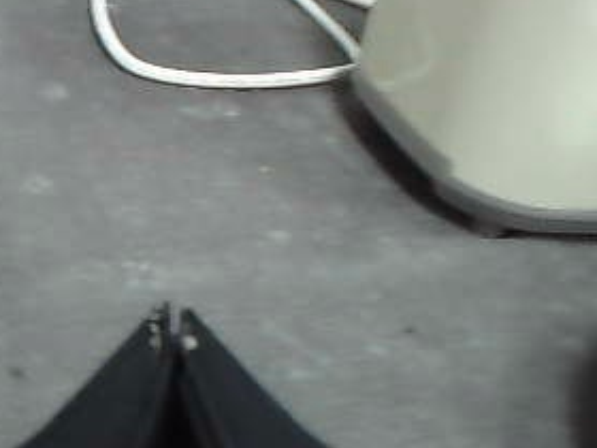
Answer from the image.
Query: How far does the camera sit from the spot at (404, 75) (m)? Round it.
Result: Roughly 0.45 m from the viewpoint.
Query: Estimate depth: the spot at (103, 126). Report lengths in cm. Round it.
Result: Looks like 44 cm.
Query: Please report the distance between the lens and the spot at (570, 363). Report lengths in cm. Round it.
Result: Around 38 cm.
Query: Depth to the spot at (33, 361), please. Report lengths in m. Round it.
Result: It's 0.31 m away.
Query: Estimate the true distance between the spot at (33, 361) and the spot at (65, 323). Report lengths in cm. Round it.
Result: roughly 2 cm
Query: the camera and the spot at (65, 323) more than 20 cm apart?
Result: Yes.
